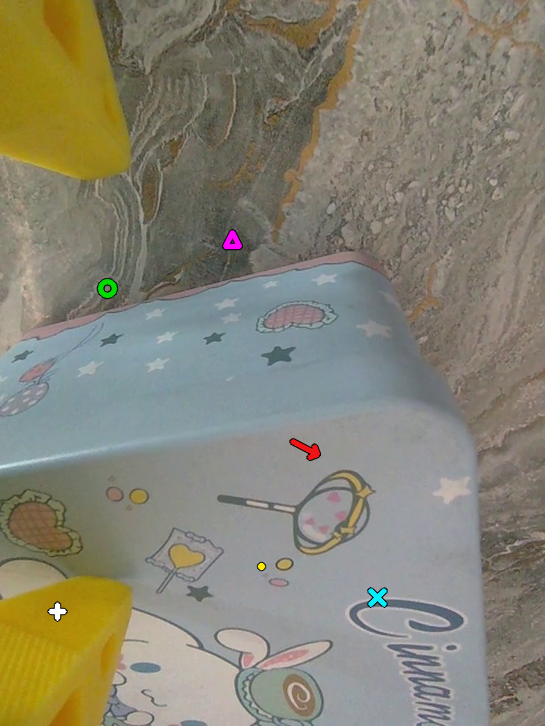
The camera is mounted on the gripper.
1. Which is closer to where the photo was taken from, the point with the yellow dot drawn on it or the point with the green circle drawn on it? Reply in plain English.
The point with the yellow dot drawn on it, by the look of it.
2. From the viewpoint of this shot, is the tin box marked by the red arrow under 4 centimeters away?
no
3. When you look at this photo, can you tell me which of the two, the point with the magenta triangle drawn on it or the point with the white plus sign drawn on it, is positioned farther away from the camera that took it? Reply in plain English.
the point with the magenta triangle drawn on it
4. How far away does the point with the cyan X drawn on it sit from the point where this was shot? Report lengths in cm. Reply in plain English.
It's roughly 8.7 centimeters from the lens.
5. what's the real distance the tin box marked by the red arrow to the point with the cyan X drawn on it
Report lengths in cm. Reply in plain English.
3.8 centimeters or so.
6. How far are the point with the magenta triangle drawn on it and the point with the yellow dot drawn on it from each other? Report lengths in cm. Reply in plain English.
It's about 8.7 centimeters.
